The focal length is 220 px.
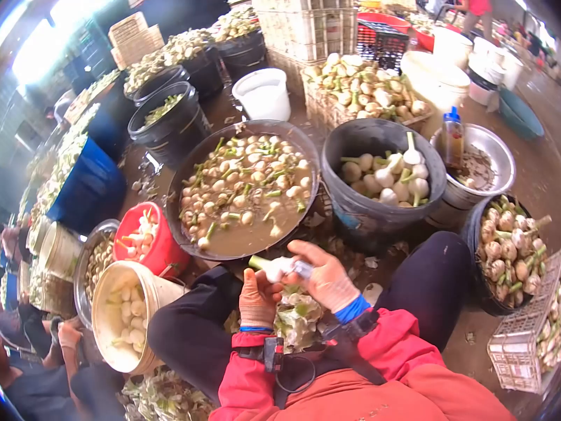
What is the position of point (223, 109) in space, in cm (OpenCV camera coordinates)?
(-39.6, -70.6, 136.8)

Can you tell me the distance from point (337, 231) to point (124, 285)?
766mm

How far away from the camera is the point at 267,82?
975 mm

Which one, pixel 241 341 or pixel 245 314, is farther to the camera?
pixel 245 314

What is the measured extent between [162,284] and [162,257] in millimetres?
200

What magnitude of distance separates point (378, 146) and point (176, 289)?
2.537 ft

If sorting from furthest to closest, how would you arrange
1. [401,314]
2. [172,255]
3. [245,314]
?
[172,255], [245,314], [401,314]

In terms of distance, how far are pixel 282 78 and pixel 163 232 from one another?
887 mm

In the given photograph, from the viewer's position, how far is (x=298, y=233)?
2.644ft

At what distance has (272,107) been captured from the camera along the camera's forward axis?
1015mm

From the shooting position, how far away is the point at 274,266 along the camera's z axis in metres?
0.40

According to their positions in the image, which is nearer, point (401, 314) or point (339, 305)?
point (401, 314)

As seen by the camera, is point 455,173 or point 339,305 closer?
point 339,305

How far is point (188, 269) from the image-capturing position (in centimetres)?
82.4

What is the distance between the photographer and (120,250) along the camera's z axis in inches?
26.36

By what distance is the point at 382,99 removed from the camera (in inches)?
24.19

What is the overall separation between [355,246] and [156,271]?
71.1cm

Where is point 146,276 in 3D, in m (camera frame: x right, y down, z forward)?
(-0.330, 0.160, 0.445)

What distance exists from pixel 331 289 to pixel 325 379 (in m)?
0.17

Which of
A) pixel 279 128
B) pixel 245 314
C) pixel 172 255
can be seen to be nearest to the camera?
pixel 245 314

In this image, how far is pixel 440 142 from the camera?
56.8 cm

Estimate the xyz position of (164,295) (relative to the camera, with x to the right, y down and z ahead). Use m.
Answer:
(-0.298, 0.213, 0.467)

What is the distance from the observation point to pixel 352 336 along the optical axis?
0.31m
